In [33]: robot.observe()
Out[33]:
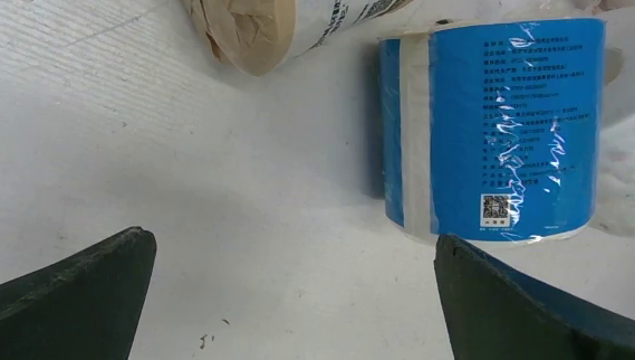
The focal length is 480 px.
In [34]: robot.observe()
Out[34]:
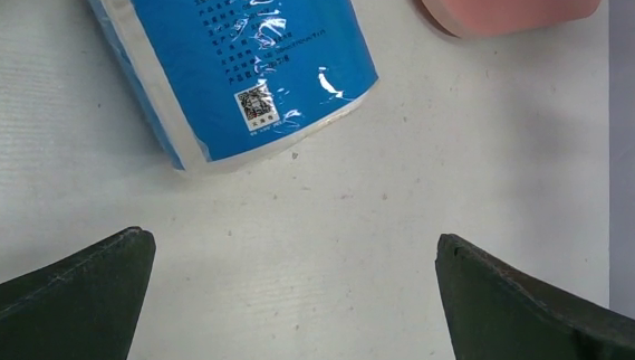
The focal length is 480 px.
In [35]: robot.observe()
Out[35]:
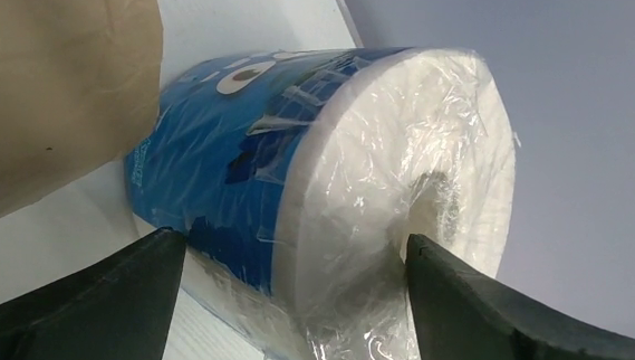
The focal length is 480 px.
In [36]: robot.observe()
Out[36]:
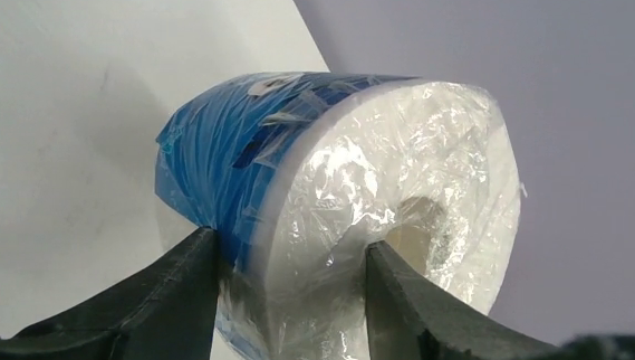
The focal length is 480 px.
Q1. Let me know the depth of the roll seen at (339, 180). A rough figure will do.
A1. Roughly 12 cm from the viewpoint.

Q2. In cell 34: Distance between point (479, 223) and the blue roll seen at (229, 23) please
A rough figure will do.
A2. Best guess: 36 cm.

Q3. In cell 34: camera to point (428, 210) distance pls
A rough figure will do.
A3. The depth is 42 cm.

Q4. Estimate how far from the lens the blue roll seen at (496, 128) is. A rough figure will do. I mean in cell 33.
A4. 22 cm.

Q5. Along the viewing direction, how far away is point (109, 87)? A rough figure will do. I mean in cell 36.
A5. About 30 cm from the camera.

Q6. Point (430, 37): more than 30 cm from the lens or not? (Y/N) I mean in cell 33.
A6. N

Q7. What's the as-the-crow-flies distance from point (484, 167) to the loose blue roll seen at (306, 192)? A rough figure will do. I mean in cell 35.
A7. It comes to 7 cm.

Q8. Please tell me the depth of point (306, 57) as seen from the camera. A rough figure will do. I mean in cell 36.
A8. The camera is 46 cm from point (306, 57).

